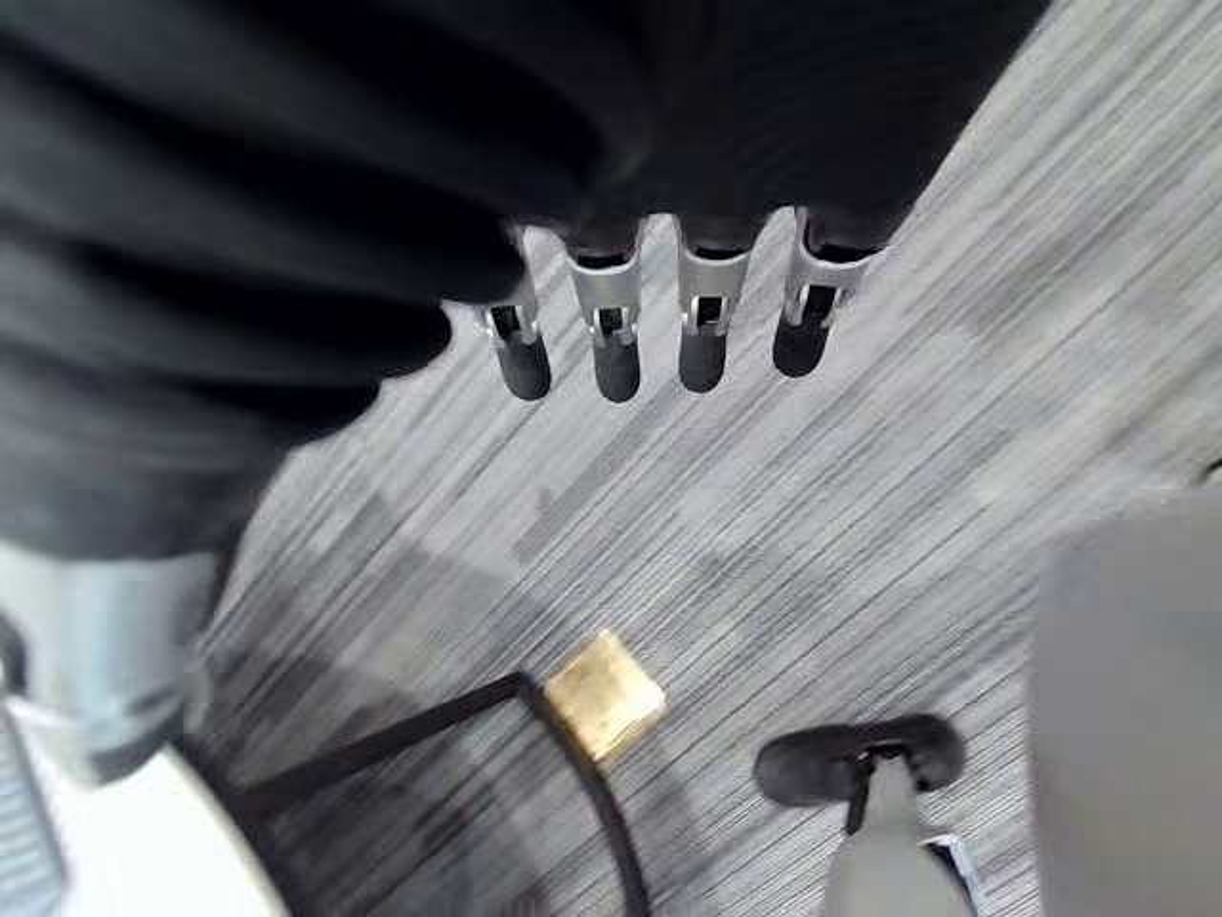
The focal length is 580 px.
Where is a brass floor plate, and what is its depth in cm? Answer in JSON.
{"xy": [600, 698], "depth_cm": 63.1}
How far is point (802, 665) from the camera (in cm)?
56.0
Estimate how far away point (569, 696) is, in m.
0.644
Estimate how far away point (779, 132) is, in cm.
6.2
